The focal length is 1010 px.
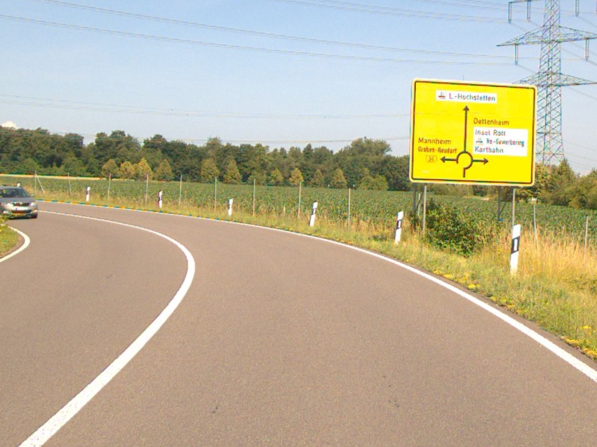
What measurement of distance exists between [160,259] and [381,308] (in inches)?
414

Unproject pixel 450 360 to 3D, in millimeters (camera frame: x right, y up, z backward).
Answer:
(1400, -1203, -9211)

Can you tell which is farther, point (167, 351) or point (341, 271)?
point (341, 271)

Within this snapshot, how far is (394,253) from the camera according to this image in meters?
23.4

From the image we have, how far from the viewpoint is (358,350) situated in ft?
32.5

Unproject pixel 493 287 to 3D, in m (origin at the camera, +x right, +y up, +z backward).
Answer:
(2.93, -0.92, -14.91)

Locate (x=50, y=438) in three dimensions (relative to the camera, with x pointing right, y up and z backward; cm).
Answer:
(-154, -128, -649)

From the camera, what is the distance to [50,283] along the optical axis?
1786cm

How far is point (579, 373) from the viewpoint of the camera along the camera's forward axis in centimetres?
855

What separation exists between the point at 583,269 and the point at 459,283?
4.28m

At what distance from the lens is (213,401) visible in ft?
24.5

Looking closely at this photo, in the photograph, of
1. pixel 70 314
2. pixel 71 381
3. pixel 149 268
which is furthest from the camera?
pixel 149 268

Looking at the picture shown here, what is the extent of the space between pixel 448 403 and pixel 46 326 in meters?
6.10

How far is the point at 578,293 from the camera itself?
15.5 m

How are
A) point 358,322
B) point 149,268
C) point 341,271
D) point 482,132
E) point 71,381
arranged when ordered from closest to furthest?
1. point 71,381
2. point 358,322
3. point 341,271
4. point 149,268
5. point 482,132

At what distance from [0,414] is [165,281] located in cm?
1046

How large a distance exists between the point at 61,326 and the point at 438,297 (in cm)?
547

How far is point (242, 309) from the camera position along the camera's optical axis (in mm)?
13458

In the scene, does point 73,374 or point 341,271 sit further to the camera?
point 341,271

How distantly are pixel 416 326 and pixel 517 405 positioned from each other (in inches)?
167

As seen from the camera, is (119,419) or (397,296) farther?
(397,296)

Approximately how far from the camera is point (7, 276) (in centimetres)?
1933

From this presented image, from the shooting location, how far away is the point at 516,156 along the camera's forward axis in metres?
26.9
